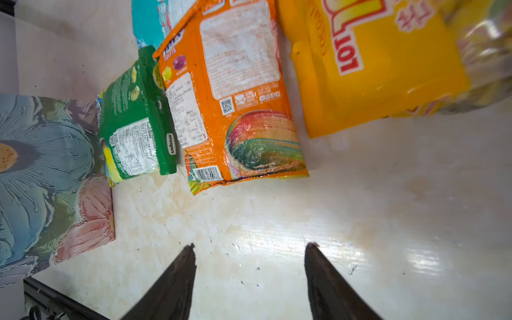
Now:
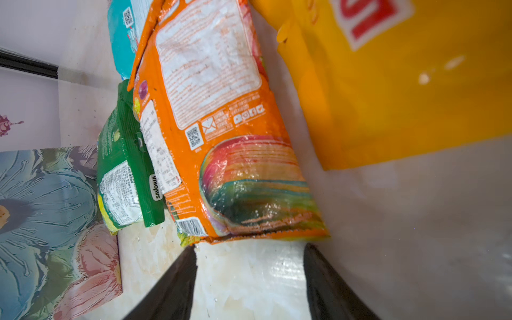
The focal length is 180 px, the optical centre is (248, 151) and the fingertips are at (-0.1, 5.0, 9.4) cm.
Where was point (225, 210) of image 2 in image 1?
[242, 159]
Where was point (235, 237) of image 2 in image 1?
[246, 178]
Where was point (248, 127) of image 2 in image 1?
[269, 104]
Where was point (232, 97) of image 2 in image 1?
[260, 83]
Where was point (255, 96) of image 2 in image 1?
[276, 85]
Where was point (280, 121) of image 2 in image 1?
[288, 103]
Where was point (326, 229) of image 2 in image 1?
[307, 171]
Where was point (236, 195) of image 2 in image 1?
[253, 149]
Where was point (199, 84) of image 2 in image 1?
[237, 69]
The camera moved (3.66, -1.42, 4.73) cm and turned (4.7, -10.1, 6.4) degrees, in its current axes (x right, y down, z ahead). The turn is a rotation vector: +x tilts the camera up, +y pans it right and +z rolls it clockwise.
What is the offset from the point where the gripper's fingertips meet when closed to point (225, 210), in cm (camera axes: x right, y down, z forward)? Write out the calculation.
Same point in image 1: (242, 159)
Lens distortion: small
With the camera's turn undone = (242, 159) rotated by (-4.7, 10.1, -6.4) degrees = (276, 173)
Disparity in x = 276 - 225 = 51 px
Pixels from centre = 276 - 248 = 28 px
Depth = (focal length × move right - pixels from centre × move ahead) / disparity = (180 × 3.66 - 28 × 4.73) / 51 = (658.8 - 132.44) / 51 = 526.36 / 51 = 10.3 cm
Right of the camera ≈ -1.3 cm
Down from the camera ≈ 3.2 cm
Offset = (right, down, depth) - fingertips = (-1.3, 3.2, 10.3) - (-0.1, 5.0, 9.4) = (-1.2, -1.8, 0.9) cm
Is that point where the fingertips would close? no
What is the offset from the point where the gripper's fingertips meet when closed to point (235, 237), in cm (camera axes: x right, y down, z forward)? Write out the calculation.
Same point in image 1: (246, 178)
Lens distortion: small
With the camera's turn undone = (246, 178) rotated by (-4.7, 10.1, -6.4) degrees = (282, 192)
Disparity in x = 282 - 235 = 47 px
Pixels from centre = 282 - 248 = 34 px
Depth = (focal length × move right - pixels from centre × move ahead) / disparity = (180 × 3.66 - 34 × 4.73) / 47 = (658.8 - 160.82) / 47 = 497.98 / 47 = 10.6 cm
Right of the camera ≈ -0.8 cm
Down from the camera ≈ 4.7 cm
Offset = (right, down, depth) - fingertips = (-0.8, 4.7, 10.6) - (-0.1, 5.0, 9.4) = (-0.7, -0.3, 1.2) cm
Is that point where the fingertips would close? maybe
